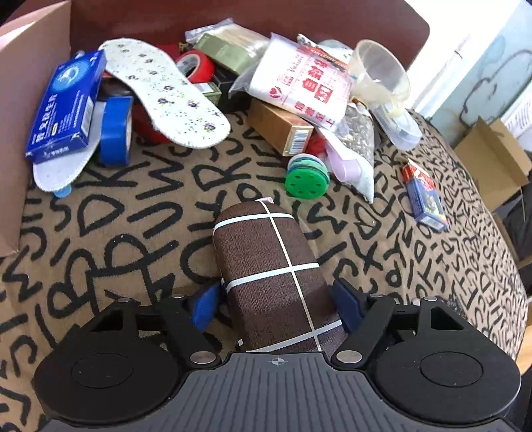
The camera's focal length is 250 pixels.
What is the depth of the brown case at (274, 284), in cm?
14.5
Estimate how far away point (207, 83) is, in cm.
20.4
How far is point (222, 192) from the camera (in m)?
0.20
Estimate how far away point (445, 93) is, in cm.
55.1
